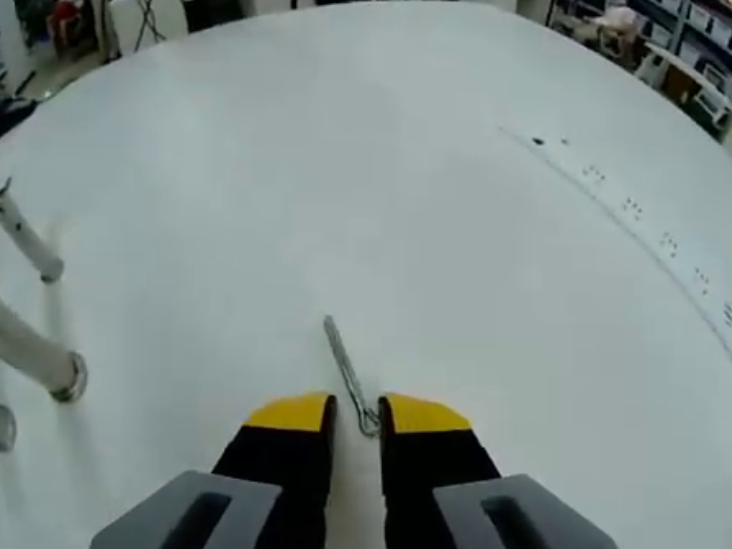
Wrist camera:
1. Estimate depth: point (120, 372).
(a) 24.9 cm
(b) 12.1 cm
b
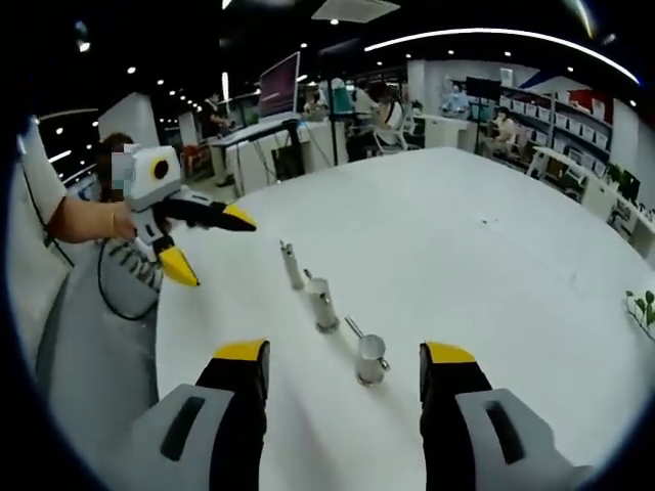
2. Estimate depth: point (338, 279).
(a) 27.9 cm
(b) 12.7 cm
a
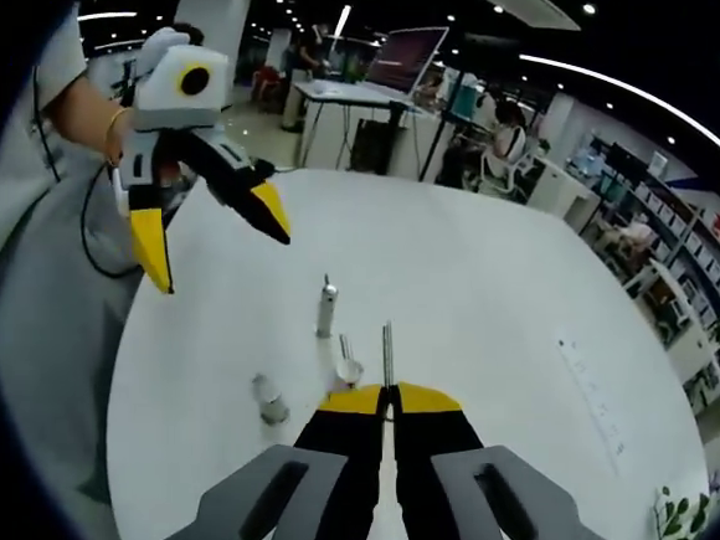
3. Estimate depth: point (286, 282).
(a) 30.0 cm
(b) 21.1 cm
a
